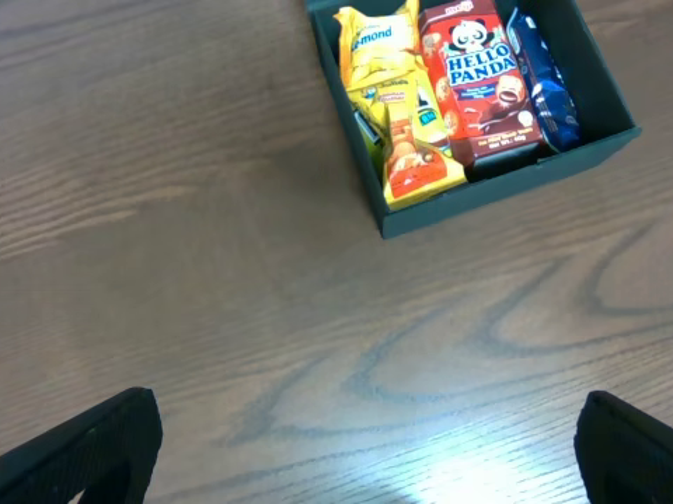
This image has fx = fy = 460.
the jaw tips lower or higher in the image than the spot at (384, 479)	higher
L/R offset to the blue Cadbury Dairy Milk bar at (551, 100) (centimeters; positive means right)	16
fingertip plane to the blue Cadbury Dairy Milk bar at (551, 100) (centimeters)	33
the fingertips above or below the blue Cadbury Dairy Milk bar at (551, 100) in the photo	below
